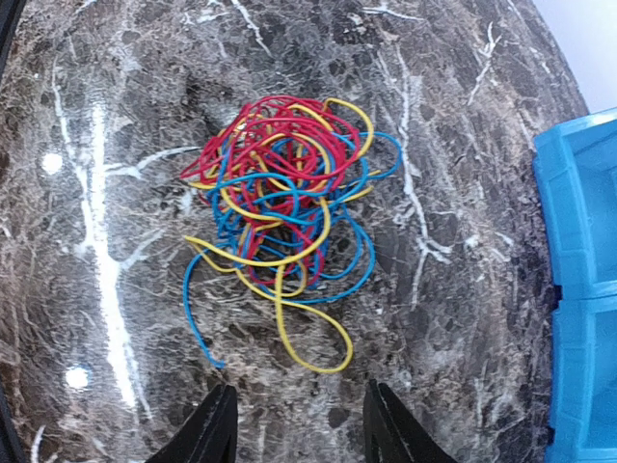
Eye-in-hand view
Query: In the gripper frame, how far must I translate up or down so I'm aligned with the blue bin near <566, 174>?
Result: Up by 0.039 m
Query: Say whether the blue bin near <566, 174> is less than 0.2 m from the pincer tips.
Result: No
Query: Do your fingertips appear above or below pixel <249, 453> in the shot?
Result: Above
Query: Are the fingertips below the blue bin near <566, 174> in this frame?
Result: Yes
